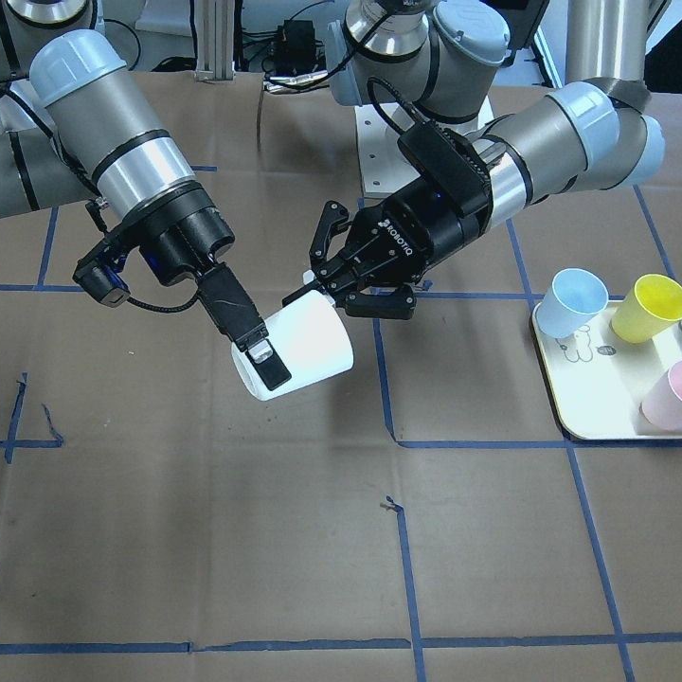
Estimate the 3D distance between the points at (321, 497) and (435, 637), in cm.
20.2
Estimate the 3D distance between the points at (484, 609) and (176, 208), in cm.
58.3
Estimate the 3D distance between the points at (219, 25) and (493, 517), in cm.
87.7
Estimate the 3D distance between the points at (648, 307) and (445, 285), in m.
0.273
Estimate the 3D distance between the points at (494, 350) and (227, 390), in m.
0.387
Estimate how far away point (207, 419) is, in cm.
86.7
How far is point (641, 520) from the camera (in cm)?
83.0
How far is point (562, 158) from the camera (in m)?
0.568
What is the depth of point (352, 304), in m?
0.560
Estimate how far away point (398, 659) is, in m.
0.738
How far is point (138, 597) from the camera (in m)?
0.756
